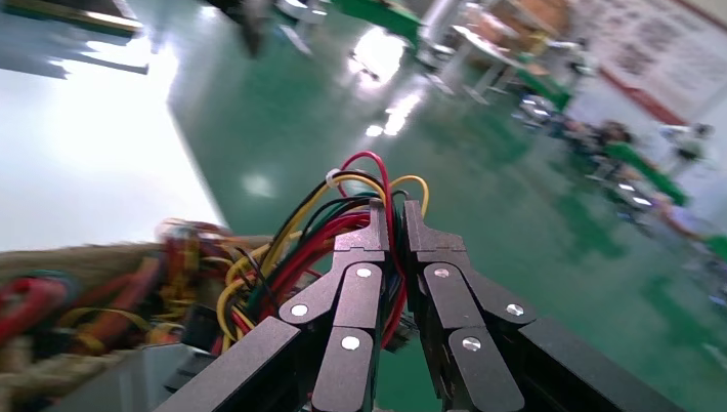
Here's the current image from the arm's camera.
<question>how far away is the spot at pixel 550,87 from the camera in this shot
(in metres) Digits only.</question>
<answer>5.09</answer>
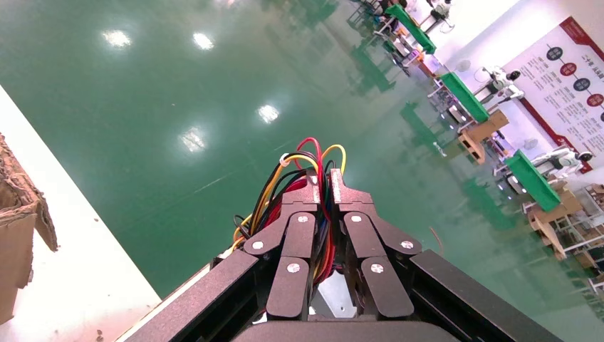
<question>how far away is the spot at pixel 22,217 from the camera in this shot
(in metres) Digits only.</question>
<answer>0.21</answer>
